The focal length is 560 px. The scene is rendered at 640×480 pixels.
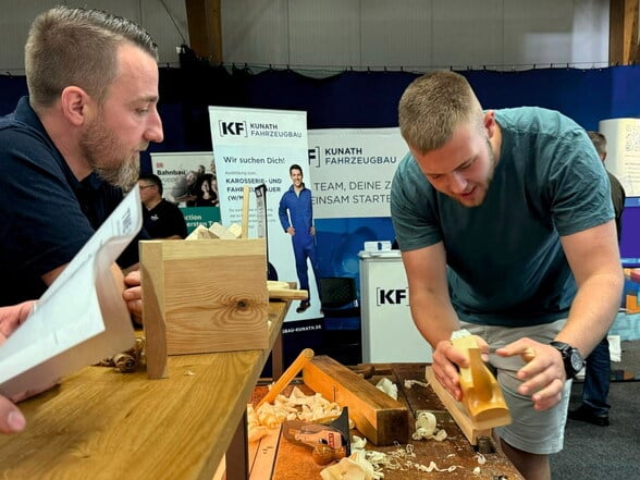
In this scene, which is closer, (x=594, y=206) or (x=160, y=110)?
(x=594, y=206)

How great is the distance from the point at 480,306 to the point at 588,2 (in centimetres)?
597

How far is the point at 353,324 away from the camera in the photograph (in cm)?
589

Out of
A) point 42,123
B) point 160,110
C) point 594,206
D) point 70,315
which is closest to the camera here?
point 70,315

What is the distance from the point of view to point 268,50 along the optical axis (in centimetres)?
648

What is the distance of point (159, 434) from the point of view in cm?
54

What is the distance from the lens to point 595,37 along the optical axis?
21.6 ft

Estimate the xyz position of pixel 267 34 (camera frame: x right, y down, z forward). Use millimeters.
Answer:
(-613, -2392, 6471)

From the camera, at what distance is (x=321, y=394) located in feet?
7.29

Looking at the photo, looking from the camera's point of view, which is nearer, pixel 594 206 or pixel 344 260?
pixel 594 206

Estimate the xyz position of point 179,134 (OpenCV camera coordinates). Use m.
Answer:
(-1.43, -1.07, 5.65)

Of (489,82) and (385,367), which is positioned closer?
(385,367)

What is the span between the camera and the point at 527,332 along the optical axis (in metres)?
2.07

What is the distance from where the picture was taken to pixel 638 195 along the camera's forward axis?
18.7 ft

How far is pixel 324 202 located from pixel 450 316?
13.4ft

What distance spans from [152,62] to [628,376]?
463cm

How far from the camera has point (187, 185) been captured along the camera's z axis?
5443 mm

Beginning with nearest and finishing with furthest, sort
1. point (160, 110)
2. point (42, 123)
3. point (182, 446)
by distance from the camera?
point (182, 446)
point (42, 123)
point (160, 110)

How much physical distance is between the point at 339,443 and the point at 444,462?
31cm

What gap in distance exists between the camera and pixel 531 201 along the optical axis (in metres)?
1.78

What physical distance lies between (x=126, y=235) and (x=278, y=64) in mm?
6346

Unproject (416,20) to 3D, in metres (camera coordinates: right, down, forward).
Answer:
(1.13, -2.58, 6.51)

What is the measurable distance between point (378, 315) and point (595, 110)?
359 centimetres
